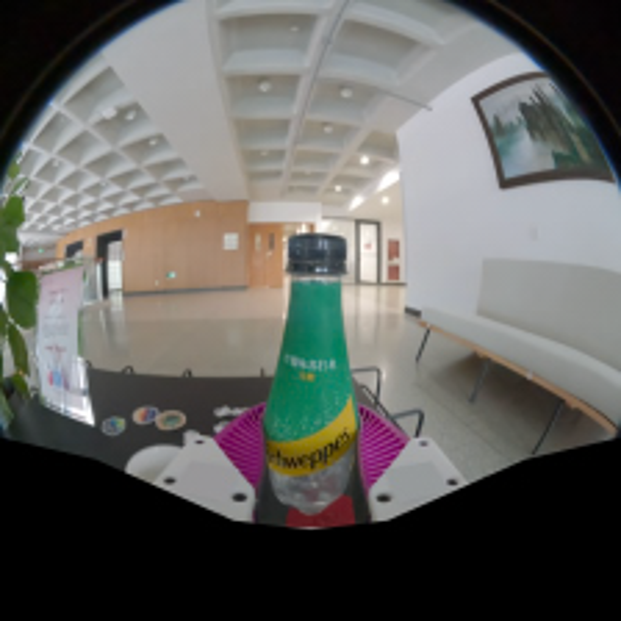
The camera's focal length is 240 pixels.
The point at (420, 303) and the point at (431, 278): distance (meters)? No need to be exact. The Euclidean distance from the point at (420, 303) to the point at (431, 278) measures 0.4 m.
Is the point at (461, 453) or the point at (431, 278) the nearer one? The point at (461, 453) and the point at (431, 278) differ in depth, and the closer of them is the point at (461, 453).
Camera distance of the point at (278, 212) (meters)? No need to be exact. The point at (278, 212) sits 7.0 m from the camera.
camera to the point at (112, 331) distance pls
Measure in meters. No need to be exact. Looking through the camera, the point at (112, 331) is about 2.3 m away.
For this photo, is the point at (273, 242) or the point at (420, 303) closer to the camera? Of the point at (273, 242) and the point at (420, 303), the one in front from the camera's view is the point at (420, 303).
What's the camera depth reading for the point at (237, 137) (meters)? No need to be exact. The point at (237, 137) lies at roughly 3.2 m from the camera.
